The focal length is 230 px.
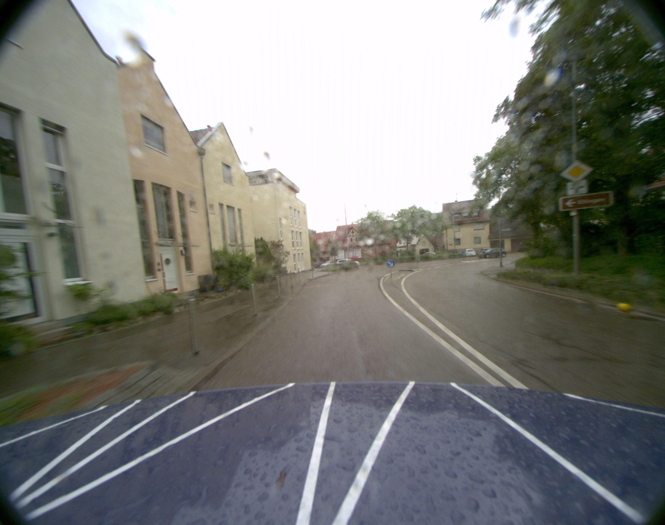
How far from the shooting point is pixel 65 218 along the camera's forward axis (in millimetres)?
7198

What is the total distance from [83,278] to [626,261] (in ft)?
61.3

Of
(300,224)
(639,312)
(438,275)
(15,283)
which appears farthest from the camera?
(300,224)

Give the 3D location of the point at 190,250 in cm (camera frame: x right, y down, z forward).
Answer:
(-714, -72, 1165)

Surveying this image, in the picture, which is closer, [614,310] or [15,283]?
[15,283]

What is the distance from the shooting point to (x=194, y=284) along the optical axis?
38.4 feet

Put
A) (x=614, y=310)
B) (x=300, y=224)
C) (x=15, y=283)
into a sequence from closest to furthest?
(x=15, y=283) → (x=614, y=310) → (x=300, y=224)

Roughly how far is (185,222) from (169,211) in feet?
2.97

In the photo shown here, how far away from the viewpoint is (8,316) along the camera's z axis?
5.01 m

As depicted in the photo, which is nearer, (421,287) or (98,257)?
(98,257)

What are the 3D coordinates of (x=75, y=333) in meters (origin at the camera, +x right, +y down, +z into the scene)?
(-6.41, 1.69, 5.80)

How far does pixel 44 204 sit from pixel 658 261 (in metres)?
18.6

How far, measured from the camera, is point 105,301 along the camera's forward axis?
6182 mm

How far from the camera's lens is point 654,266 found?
8.26m

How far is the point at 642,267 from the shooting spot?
27.3ft

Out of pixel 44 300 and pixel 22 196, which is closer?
pixel 44 300

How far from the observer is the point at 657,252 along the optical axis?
28.7ft

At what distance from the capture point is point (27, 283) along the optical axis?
4.44 metres

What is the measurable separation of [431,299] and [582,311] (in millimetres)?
3939

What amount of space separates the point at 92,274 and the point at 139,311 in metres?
1.51

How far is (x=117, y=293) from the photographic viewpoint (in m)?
7.05

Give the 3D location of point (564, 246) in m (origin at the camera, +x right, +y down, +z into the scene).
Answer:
(12.68, -0.99, 12.82)

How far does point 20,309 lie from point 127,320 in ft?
6.09
